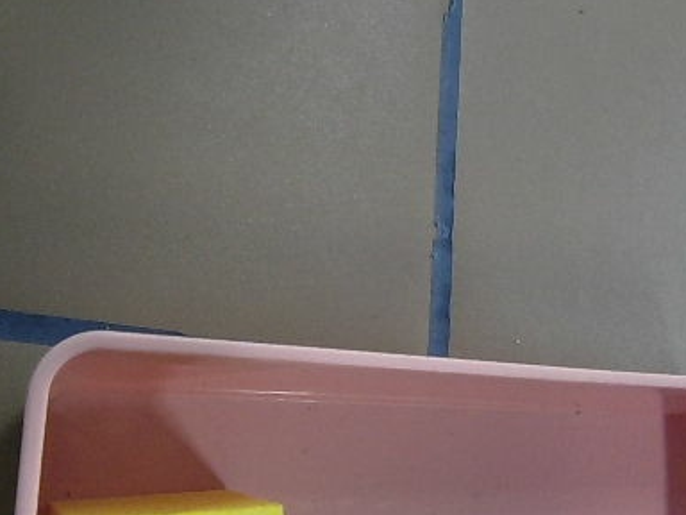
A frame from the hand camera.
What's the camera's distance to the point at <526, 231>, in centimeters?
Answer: The depth is 37.6 cm.
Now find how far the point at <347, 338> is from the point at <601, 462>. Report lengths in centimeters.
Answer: Around 13.5 cm, point to point.
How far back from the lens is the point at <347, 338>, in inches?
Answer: About 12.9 in from the camera.
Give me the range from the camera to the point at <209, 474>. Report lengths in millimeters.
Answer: Roughly 294 mm.
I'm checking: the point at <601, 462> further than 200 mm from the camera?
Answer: Yes
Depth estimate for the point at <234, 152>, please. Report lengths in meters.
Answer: The point at <234, 152> sits about 0.321 m away.
